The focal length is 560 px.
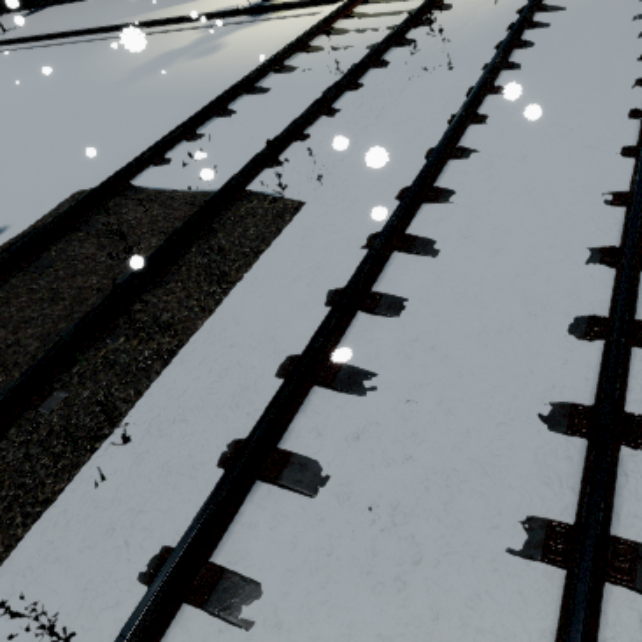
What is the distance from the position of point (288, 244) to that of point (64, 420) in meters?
2.55

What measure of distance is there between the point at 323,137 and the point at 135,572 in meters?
5.75

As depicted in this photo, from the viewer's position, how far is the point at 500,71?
24.2ft

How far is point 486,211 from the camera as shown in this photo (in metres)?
5.20

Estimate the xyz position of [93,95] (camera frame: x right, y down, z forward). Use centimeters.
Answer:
(-485, -494, 1264)

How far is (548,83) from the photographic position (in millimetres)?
6832

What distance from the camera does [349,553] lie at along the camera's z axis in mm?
3240

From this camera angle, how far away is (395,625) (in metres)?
2.89

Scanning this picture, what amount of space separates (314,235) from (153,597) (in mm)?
3613

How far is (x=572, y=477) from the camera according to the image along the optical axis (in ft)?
10.1

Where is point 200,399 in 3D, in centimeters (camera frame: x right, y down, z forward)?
(-89, 59, 452)

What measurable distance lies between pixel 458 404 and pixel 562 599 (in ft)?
4.36

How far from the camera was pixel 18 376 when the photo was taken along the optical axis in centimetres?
552

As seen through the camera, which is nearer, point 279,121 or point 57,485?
point 57,485

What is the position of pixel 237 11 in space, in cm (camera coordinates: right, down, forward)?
(-211, -812, 1458)

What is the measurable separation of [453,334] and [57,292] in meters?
4.51

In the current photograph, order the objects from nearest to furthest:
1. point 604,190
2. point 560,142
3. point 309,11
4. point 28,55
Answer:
point 604,190 → point 560,142 → point 309,11 → point 28,55

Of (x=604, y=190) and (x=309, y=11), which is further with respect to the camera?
(x=309, y=11)

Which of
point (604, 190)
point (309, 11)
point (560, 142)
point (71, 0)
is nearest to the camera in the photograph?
point (604, 190)

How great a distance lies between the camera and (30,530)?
4250mm

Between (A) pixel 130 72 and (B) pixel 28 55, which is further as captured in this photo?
(B) pixel 28 55

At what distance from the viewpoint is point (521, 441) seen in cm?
336

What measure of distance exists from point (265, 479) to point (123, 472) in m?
1.15
